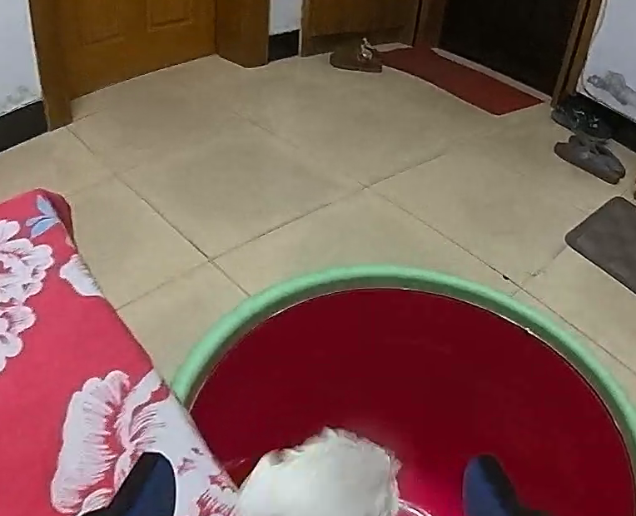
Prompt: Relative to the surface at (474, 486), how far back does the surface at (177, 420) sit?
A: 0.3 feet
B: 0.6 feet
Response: A

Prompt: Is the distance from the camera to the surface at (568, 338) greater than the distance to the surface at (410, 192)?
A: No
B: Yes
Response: A

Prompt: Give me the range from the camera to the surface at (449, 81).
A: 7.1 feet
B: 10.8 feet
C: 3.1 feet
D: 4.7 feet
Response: A

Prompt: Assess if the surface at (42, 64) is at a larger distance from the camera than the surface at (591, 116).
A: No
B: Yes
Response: A

